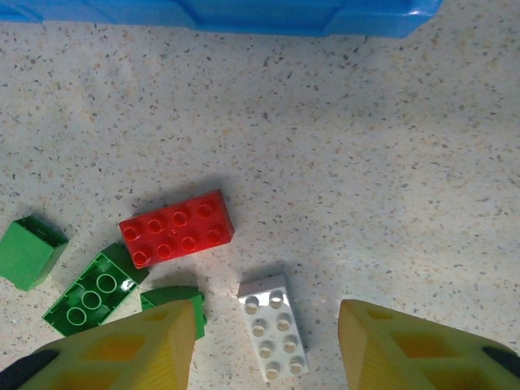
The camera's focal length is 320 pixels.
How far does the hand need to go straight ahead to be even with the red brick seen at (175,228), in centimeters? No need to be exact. It's 10 centimeters.
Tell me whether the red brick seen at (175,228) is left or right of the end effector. Left, judging by the image.
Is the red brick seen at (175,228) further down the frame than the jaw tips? No.
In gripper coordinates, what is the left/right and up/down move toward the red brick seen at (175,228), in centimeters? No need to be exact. To line the gripper up with the red brick seen at (175,228) in its own frame, it should move 5 centimeters left and 3 centimeters down.
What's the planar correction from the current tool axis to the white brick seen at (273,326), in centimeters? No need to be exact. It's 1 centimeter right and 9 centimeters down in the gripper's frame.
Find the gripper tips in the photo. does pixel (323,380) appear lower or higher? In the photo, pixel (323,380) appears lower than the gripper tips.
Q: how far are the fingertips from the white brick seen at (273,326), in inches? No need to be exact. Estimated at 5 inches.
